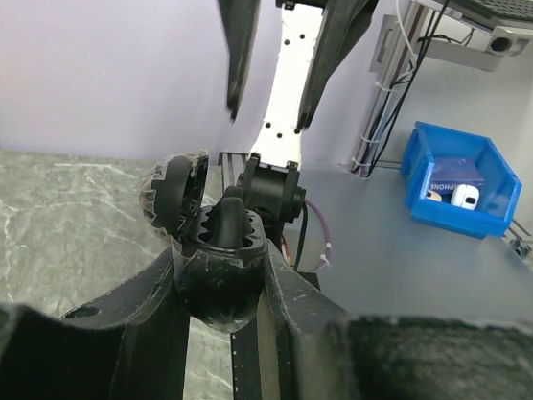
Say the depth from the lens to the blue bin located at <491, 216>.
631 mm

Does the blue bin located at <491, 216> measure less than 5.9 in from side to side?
No

